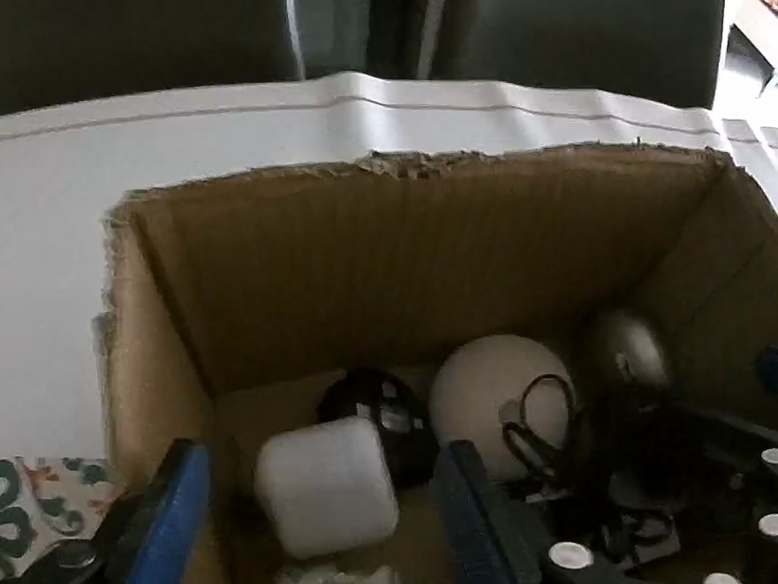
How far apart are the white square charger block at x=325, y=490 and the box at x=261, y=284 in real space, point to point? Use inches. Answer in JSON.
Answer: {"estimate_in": 3.0}
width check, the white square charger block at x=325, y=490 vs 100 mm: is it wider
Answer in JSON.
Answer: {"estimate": false}
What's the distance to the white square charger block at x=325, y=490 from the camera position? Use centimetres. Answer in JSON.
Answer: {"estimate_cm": 18.0}
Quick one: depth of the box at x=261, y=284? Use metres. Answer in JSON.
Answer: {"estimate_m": 0.191}
